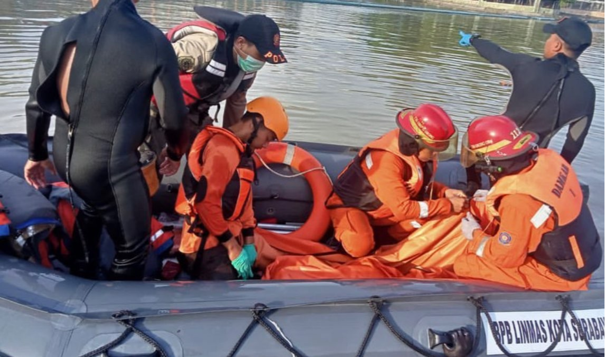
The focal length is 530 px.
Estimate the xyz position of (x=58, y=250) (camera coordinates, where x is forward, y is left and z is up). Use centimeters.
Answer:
(202, 93, -28)

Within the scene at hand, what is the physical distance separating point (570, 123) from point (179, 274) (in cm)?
224

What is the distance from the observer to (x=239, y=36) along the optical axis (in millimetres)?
2338

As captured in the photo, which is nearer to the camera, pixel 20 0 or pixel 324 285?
pixel 324 285

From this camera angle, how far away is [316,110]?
5.92 meters

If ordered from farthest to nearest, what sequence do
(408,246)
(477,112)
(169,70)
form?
(477,112) > (408,246) > (169,70)

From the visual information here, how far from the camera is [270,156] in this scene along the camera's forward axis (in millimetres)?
2781

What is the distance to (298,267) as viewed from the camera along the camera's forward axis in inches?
84.2

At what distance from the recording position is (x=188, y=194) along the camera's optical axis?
2.19 m

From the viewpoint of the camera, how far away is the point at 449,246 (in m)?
2.27

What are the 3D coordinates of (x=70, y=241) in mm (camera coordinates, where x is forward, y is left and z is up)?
(2025, 887, -239)

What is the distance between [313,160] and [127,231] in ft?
3.99

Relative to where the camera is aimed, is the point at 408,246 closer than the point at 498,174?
No

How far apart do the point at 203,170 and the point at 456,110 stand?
493 cm

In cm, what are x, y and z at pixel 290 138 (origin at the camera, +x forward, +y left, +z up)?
(505, 12, 39)

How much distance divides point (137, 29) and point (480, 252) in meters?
1.48

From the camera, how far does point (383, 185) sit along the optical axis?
234 centimetres

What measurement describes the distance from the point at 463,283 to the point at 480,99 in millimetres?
5468

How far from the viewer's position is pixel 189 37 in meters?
2.43

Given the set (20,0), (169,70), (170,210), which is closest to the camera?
(169,70)

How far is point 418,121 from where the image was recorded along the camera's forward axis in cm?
221

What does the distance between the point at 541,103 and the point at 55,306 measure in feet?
8.22
